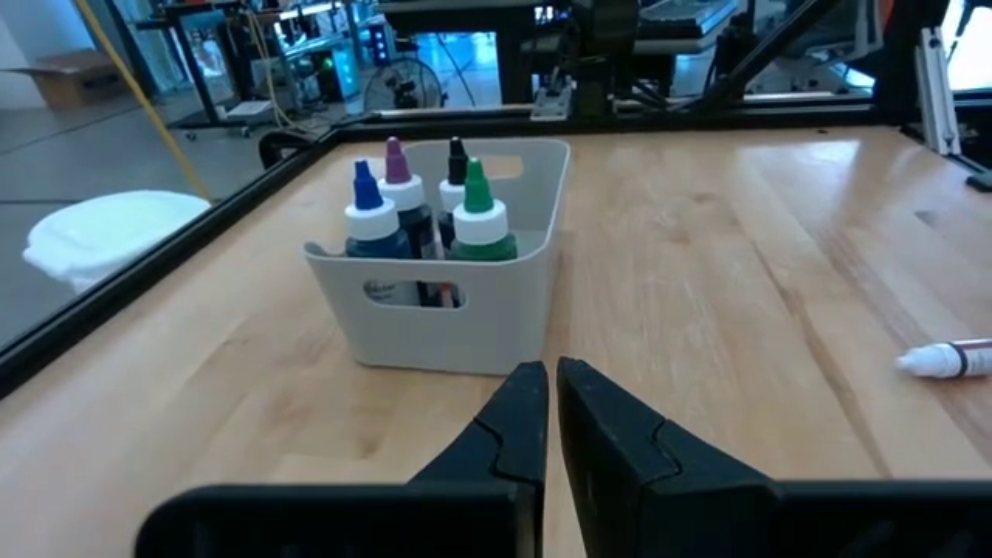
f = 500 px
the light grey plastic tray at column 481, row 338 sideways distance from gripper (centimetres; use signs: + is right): -2.1
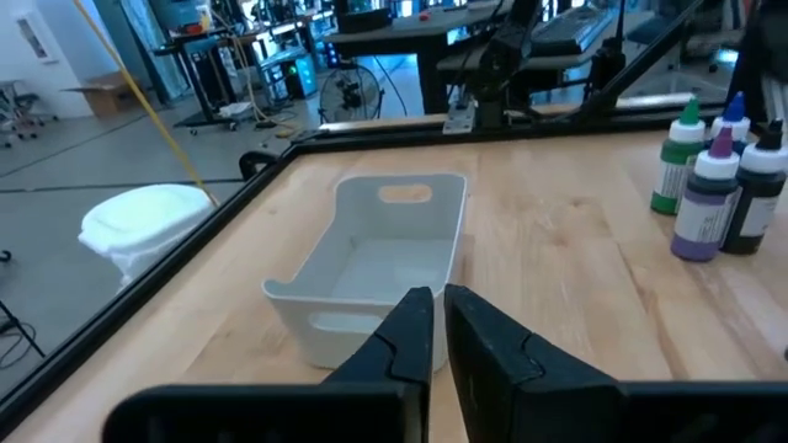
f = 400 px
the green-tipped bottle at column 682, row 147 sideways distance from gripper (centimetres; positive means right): +26.5
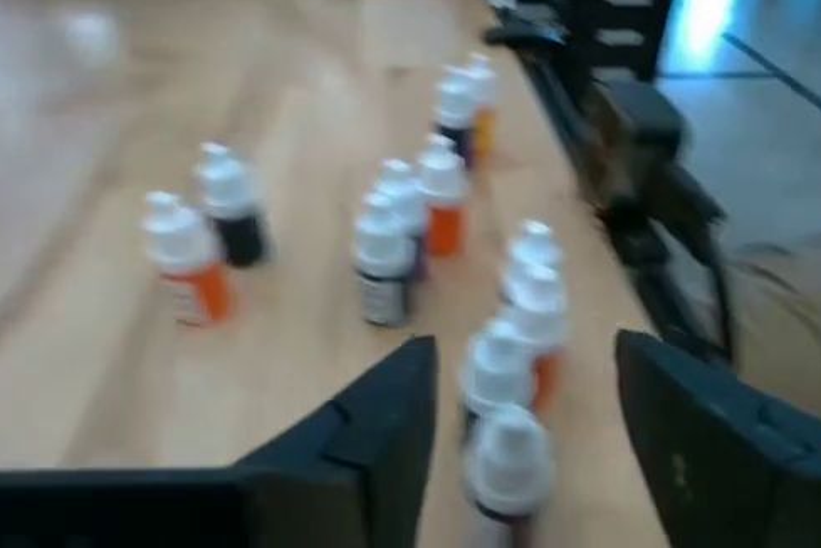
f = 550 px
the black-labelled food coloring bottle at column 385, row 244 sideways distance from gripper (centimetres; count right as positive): -4.1
